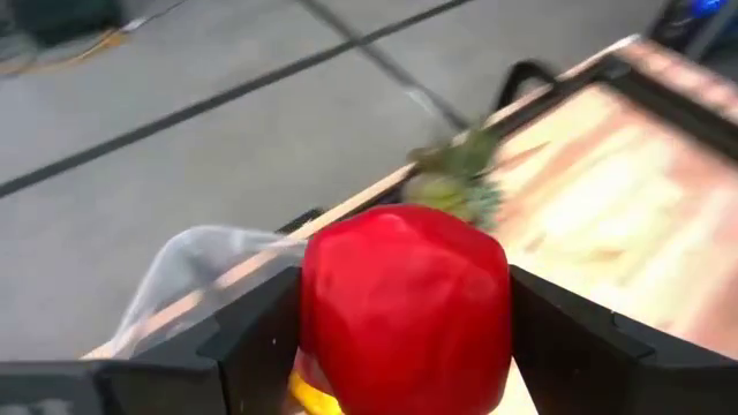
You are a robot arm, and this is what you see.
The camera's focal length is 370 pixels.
Input: Distance between the red apple at (406, 310) and pixel (219, 89) please
[mm] A rough figure will do.
Output: about 2147 mm
Input: Determine the distance from pixel (653, 173) to pixel (24, 151). [mm] A rough figure will do.
Output: about 2294 mm
Input: Which is nearer in depth, pixel (653, 173) or the red apple at (406, 310)?
Output: the red apple at (406, 310)
